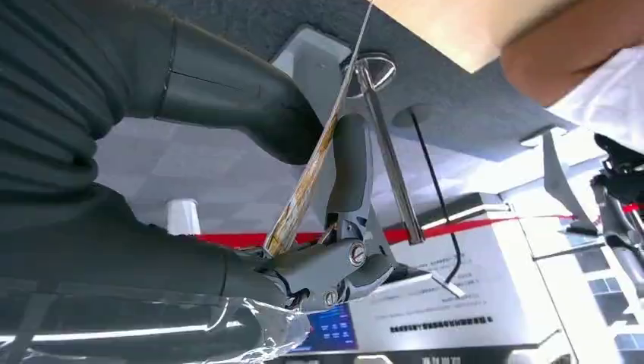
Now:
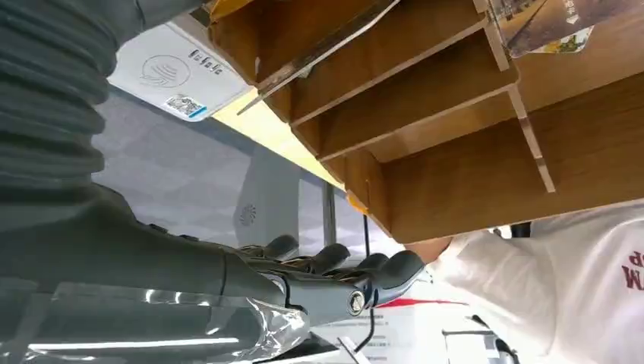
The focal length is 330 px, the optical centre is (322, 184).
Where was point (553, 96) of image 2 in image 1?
out of view
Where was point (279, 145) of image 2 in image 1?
out of view
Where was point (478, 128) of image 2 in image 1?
out of view
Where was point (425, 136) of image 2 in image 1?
out of view
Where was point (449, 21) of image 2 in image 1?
out of view
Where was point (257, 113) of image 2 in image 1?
out of view
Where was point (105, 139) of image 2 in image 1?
[154, 132]
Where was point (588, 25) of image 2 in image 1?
out of view
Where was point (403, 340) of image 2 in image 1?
[492, 274]
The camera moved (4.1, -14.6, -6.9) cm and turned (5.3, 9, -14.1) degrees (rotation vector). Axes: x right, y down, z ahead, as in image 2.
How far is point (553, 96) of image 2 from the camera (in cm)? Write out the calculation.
Match in image 1: out of view, so can't triangulate
Depth by eye ≈ 18.5 cm
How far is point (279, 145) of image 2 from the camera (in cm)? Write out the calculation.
Match in image 1: out of view, so can't triangulate
Depth by eye ≈ 37.6 cm
